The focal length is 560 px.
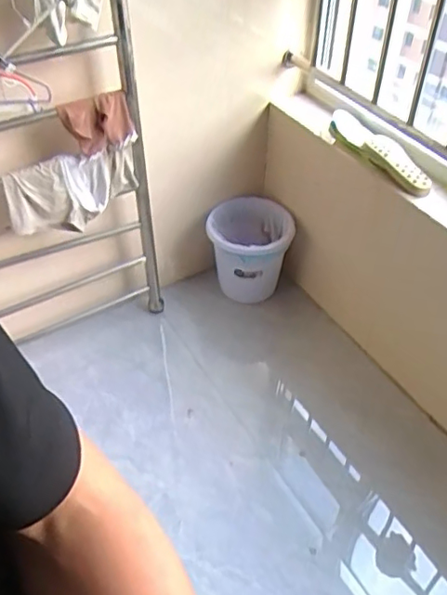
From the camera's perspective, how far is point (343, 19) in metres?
1.712

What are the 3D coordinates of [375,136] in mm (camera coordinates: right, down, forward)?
(396, -417, 1459)

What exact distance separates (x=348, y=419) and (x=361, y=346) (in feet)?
0.756

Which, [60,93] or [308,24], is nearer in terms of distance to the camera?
[60,93]

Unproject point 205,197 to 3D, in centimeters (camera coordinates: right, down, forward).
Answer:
(-6.0, -34.3, 194.2)

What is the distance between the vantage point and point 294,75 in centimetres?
166.0

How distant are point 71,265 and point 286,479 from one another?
0.879 metres

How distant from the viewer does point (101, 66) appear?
1319mm

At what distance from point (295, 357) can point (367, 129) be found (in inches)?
28.82

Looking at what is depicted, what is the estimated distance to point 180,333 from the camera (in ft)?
6.269

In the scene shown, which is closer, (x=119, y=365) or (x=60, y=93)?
(x=60, y=93)

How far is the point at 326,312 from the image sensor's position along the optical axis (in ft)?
6.064

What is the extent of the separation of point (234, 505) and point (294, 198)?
3.160ft

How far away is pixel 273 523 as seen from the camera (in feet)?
4.386

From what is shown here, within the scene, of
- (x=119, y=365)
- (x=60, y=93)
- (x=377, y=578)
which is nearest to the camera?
(x=60, y=93)

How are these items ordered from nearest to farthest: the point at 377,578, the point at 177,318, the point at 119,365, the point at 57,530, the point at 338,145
the point at 57,530 → the point at 338,145 → the point at 119,365 → the point at 177,318 → the point at 377,578

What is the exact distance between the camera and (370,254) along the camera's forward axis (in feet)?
5.230

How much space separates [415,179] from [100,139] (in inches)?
30.30

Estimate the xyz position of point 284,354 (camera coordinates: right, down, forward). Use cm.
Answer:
(19.9, 18.4, 181.4)

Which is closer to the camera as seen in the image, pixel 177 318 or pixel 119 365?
pixel 119 365

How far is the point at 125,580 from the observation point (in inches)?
11.75

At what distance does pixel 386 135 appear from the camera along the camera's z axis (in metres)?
1.430

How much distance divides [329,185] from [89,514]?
1.445m
